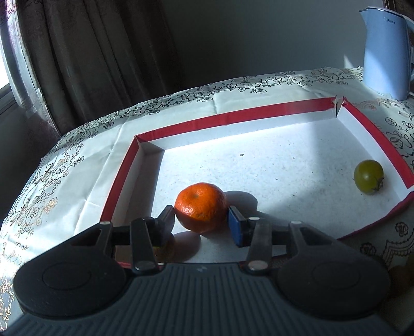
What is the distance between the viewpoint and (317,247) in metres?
0.063

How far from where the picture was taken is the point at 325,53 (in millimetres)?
775

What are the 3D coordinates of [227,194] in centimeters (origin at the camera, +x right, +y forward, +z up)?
(2.6, 19.1, -3.1)

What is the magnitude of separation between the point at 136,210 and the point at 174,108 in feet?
0.844

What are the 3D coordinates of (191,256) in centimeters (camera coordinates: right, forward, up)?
(-0.8, 14.8, -7.7)

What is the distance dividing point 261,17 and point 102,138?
3.263 ft

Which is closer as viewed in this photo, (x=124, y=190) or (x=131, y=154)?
(x=124, y=190)

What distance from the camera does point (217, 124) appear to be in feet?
0.851

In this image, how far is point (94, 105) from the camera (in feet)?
1.966

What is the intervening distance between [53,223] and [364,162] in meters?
0.392

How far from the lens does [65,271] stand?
0.046 meters

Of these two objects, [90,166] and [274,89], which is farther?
[274,89]

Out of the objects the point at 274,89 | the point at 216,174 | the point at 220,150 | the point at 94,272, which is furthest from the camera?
the point at 274,89

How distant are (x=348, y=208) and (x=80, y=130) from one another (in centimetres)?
61.5

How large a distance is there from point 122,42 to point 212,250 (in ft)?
2.844

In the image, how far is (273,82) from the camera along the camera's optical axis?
0.413 m

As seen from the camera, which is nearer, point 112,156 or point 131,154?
point 131,154

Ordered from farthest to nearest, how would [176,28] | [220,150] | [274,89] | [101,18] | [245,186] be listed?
[176,28]
[101,18]
[274,89]
[220,150]
[245,186]

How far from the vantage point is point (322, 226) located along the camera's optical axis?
13.7 centimetres

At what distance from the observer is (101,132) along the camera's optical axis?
39.9 centimetres

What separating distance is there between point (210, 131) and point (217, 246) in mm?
159

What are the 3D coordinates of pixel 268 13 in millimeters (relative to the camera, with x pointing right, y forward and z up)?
(352, 751, 804)

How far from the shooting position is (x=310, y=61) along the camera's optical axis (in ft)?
2.776
